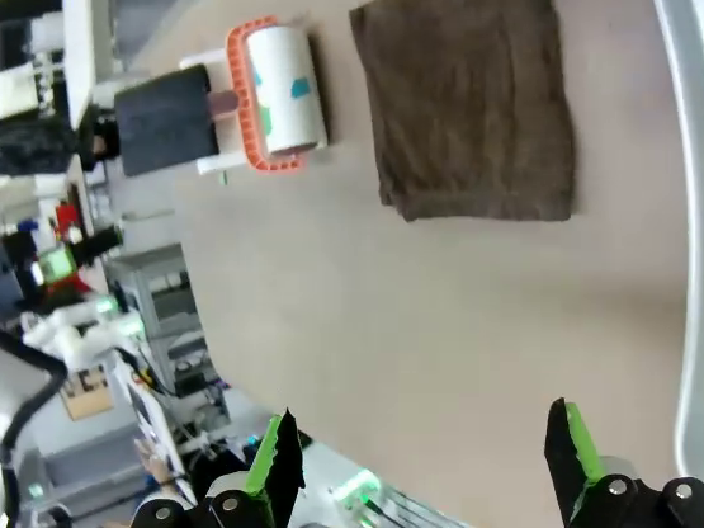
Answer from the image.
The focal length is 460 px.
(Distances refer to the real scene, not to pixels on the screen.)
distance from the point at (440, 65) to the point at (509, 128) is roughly 2.5 inches
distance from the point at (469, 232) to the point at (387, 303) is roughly 4.4 inches
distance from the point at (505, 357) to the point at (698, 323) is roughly 5.7 inches
